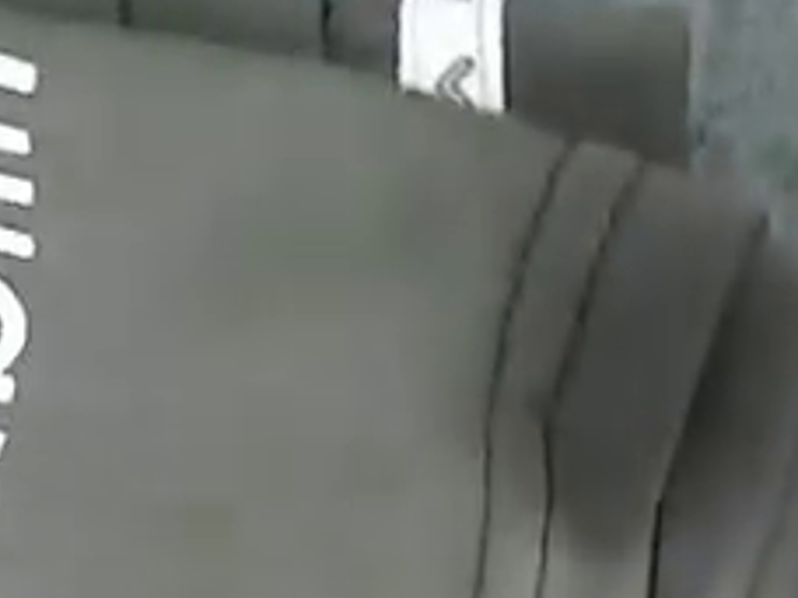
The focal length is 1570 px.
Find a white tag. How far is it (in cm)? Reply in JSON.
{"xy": [442, 40], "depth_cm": 16.8}
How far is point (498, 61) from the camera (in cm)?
16.9
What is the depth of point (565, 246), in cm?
16.9
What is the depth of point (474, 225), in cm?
16.7
